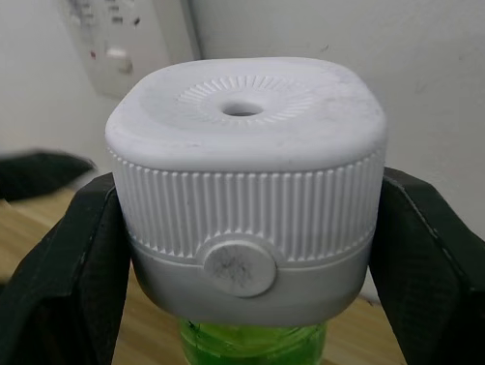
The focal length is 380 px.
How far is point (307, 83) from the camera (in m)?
0.088
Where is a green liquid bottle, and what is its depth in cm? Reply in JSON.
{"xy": [252, 344], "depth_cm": 8.1}
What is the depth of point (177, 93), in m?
0.089
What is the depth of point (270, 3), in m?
0.205
